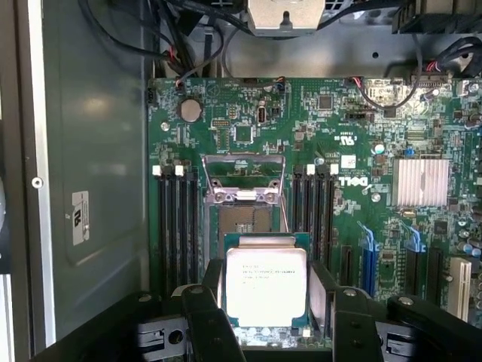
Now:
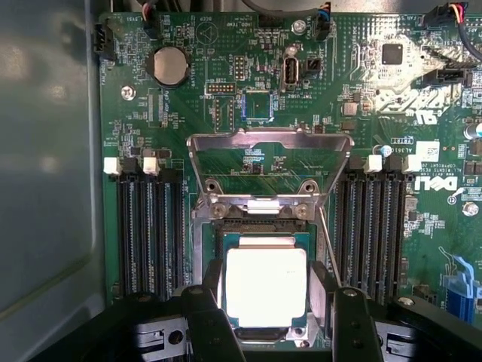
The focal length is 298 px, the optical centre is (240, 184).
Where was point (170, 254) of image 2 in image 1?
[190, 225]
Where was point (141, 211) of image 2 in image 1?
[172, 198]
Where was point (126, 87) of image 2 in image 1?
[164, 123]
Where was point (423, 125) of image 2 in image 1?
[345, 145]
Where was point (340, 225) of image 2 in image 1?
[294, 207]
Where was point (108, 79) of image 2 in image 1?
[153, 118]
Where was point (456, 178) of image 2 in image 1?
[366, 178]
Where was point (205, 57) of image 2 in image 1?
[212, 105]
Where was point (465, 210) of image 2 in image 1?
[373, 198]
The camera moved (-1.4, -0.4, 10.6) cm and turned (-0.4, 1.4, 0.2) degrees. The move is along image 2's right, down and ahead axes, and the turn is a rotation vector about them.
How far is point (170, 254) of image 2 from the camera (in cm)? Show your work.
Same point in image 1: (190, 225)
Lens distortion: small
Without the rotation = (190, 225) rotated by (0.4, -1.4, -0.2) degrees = (183, 223)
Shift in y = 223 - 254 = -31 px
Pixels from centre = 223 - 184 = 39 px
Depth = (focal length * move down - pixels from centre * move ahead) / shift = (298 * (-0.4) - 39 * 10.6) / (-31) = (-119.2 - 413.4) / (-31) = -532.6 / (-31) = 17.2 cm
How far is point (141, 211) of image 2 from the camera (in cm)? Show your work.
Same point in image 1: (172, 198)
Lens distortion: small
Without the rotation = (172, 198) rotated by (0.4, -1.4, -0.2) degrees = (164, 196)
Shift in x = 164 - 141 = 23 px
Pixels from centre = 164 - 240 = -76 px
Depth = (focal length * move right - pixels from centre * move ahead) / shift = (298 * (-1.4) - (-76) * 10.6) / 23 = (-417.2 - (-805.6)) / 23 = 388.4 / 23 = 16.9 cm
